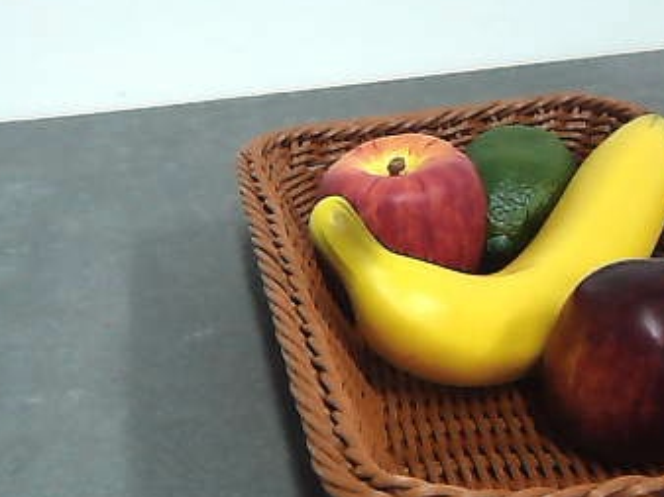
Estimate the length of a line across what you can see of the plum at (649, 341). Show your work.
Physical span ≈ 6.2 cm
Edges: (649, 260), (649, 462)
Span in pixels = 462 - 260 = 202 px
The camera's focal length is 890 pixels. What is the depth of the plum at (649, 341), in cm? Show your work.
Distance from the camera = focal length * physical span / span in pixels = 890 * 6.2 / 202 = 27.3 cm
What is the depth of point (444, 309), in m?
0.297
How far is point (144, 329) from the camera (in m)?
0.413
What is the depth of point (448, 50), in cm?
70.0
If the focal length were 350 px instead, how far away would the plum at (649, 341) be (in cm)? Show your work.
Distance from the camera = focal length * physical span / span in pixels = 350 * 6.2 / 202 = 10.7 cm
